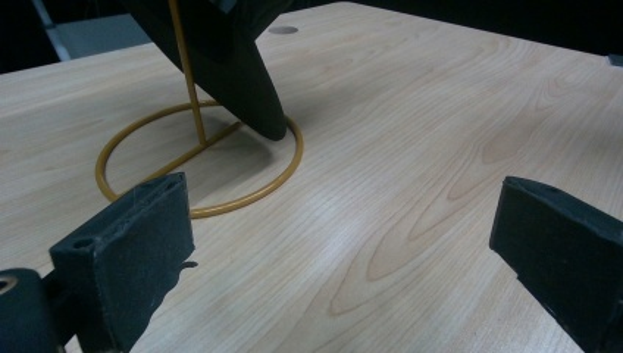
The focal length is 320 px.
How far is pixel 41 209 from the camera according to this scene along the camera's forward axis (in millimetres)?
207

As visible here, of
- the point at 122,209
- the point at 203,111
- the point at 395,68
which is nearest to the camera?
the point at 122,209

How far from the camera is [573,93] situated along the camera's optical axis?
0.353 m

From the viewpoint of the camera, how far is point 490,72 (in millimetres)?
395

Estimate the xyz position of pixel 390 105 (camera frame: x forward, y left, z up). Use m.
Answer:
(0.325, -0.082, 0.073)

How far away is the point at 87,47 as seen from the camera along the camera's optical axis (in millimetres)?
1421

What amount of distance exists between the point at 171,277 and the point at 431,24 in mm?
620

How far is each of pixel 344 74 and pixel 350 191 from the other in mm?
211

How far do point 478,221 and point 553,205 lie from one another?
0.463ft

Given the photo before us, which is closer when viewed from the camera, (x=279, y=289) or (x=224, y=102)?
(x=279, y=289)

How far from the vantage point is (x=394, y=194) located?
22.1cm

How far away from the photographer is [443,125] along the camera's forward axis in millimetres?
293

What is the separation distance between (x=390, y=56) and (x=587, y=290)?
417mm

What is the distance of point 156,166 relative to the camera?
0.242 metres

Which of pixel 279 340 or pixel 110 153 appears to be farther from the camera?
pixel 110 153

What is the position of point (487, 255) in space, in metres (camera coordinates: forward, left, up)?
(0.181, -0.102, -0.045)

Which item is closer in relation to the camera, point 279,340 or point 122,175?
point 279,340

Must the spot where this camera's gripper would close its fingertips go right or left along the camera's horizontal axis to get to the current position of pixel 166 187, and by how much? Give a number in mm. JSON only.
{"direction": "left", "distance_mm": 47}

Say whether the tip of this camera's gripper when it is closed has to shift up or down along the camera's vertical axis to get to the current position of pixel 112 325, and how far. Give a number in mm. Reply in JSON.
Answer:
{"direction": "down", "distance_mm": 22}

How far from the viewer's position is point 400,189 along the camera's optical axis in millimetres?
225

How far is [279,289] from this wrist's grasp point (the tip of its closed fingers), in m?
0.078

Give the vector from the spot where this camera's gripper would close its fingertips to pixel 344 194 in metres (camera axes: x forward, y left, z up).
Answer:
(0.108, -0.013, -0.006)

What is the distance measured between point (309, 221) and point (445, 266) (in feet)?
0.271

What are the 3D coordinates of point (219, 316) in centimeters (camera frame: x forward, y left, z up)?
(15.3, 4.4, -6.8)

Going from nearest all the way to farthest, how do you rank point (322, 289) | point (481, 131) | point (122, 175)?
point (322, 289) < point (122, 175) < point (481, 131)

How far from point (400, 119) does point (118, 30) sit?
1637 mm

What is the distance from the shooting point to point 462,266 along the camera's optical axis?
175mm
